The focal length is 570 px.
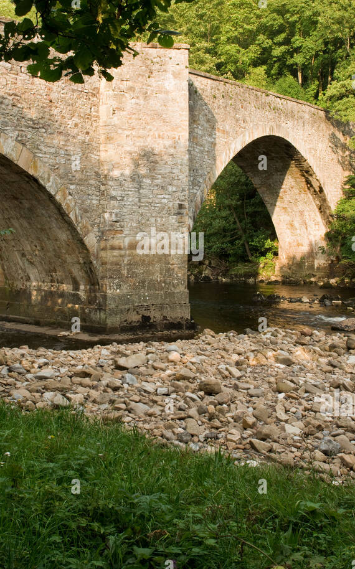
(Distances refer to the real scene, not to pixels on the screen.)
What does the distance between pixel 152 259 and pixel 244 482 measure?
26.1ft

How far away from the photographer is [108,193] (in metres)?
10.5

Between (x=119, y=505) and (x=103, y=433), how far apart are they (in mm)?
1480

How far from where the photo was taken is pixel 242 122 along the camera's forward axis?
14.9m

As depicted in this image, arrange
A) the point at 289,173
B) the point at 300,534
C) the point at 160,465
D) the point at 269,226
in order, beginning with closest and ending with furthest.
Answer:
the point at 300,534 < the point at 160,465 < the point at 289,173 < the point at 269,226

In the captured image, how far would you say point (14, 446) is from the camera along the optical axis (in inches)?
129

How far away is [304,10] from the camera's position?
2476 centimetres

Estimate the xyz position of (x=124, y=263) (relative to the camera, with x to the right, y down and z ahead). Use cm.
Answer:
(-100, -39, 1065)

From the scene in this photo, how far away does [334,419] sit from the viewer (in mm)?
5492

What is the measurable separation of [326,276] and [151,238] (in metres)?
12.4

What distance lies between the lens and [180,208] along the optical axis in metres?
11.2

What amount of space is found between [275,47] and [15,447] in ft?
88.0

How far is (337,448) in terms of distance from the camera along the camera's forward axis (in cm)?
460

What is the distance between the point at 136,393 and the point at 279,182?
54.3ft

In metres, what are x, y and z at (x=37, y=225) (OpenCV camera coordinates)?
(-2.74, -1.15, 11.06)

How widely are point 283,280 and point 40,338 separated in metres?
13.7

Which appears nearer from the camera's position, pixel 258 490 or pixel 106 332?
pixel 258 490

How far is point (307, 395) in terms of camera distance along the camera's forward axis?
636 cm

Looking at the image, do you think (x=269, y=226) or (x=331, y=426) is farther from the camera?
(x=269, y=226)

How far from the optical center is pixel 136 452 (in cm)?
359

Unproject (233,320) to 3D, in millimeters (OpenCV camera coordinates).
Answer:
(1269, 812, 13013)

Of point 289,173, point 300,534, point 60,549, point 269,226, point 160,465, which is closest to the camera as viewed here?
point 60,549

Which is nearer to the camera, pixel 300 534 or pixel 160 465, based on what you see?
pixel 300 534
